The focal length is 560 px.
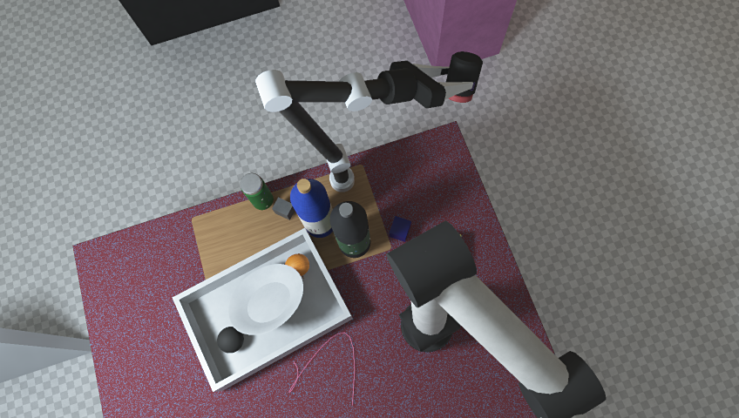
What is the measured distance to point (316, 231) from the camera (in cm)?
147.3

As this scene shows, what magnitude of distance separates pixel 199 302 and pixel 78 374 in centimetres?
102.0

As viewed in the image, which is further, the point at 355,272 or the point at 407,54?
the point at 407,54

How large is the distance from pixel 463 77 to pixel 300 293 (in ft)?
2.120

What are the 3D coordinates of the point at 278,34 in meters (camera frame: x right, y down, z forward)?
(-0.419, -0.804, 2.579)

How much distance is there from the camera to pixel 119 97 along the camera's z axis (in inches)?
98.96

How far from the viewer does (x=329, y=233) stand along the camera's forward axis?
5.050 ft

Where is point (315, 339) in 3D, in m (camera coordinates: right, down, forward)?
(-0.140, 0.339, 1.461)

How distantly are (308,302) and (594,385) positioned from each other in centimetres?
75.8

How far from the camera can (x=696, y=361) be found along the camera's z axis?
2096 millimetres

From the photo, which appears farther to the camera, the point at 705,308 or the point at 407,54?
the point at 407,54

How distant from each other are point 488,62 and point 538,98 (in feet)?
0.911

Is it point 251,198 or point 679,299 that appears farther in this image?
point 679,299

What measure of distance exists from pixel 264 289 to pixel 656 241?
1.617 metres

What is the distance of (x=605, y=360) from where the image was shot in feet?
6.917

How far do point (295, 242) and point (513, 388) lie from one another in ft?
2.208

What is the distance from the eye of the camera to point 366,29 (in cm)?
257.0

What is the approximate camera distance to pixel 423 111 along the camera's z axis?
243.7 cm

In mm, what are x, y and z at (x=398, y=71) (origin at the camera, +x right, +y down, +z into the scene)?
(60, -281, 1147)

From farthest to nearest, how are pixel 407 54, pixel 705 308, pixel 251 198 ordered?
1. pixel 407 54
2. pixel 705 308
3. pixel 251 198

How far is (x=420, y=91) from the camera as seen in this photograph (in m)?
1.154

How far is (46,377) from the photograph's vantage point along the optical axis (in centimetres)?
216.5

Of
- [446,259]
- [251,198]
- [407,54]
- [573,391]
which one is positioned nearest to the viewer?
[446,259]
